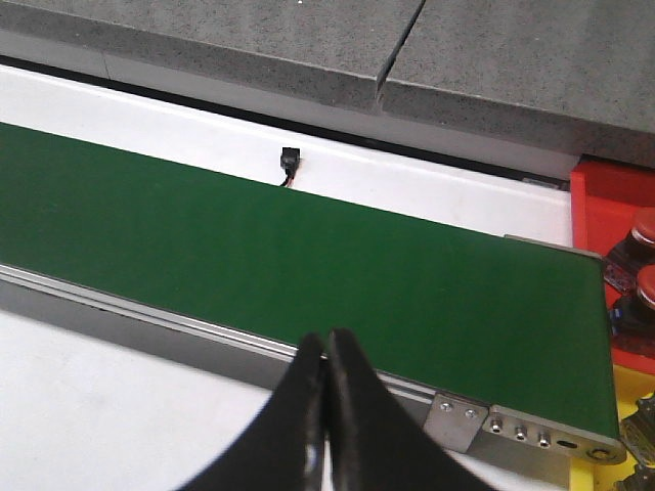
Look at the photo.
depth at the belt near (308, 266) = 38 cm.
camera distance difference the red tray near (603, 194) vs the yellow tray near (613, 473) = 19 cm.
the spot at pixel (621, 294) z distance from camera = 46 cm.
extra depth of the spot at pixel (285, 104) over the spot at pixel (233, 427) = 23 cm.
dist the belt near (308, 266) to the spot at pixel (285, 104) = 28 cm.
the spot at pixel (466, 129) distance from viewpoint = 54 cm.
depth reading for the spot at pixel (529, 44) = 59 cm.
